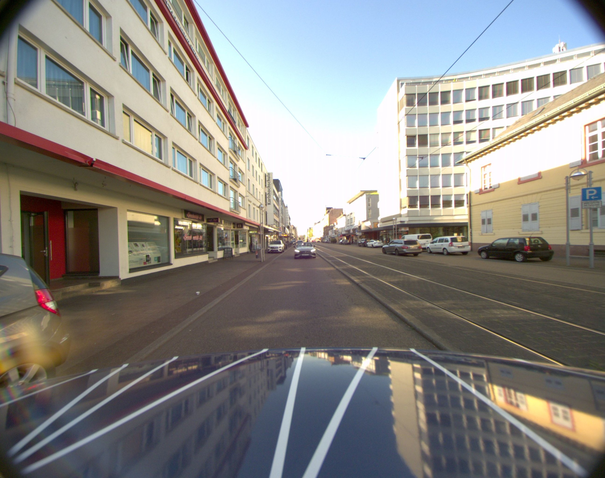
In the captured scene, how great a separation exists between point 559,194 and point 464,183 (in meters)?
21.7

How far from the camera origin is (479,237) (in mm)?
19703

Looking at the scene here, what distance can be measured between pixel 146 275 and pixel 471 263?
57.9 feet

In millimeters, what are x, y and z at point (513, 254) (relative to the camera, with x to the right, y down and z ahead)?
(12330, 761, 12476)

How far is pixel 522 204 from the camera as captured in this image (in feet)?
51.8

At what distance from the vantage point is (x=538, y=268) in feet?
34.8

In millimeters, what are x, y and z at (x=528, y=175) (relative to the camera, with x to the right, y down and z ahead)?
(16262, -4728, 15367)

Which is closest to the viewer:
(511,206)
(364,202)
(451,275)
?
(451,275)

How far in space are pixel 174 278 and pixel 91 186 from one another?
4953 millimetres

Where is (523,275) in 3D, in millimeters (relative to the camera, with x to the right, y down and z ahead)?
(9198, 1423, 8871)

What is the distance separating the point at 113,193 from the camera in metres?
7.09

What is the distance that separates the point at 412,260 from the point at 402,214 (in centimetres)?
2241

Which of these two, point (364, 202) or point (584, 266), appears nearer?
point (584, 266)

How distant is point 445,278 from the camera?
26.2ft

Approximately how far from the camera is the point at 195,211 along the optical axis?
467 inches

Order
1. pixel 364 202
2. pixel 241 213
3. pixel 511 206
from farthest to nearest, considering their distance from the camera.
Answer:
pixel 364 202 → pixel 241 213 → pixel 511 206

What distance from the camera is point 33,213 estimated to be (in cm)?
678

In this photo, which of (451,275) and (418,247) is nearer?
(451,275)

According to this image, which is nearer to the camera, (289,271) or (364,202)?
(289,271)

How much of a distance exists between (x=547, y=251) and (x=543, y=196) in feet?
17.3

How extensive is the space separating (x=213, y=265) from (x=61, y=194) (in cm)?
941

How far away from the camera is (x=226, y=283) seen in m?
8.50

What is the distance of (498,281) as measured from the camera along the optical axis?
7.50 metres
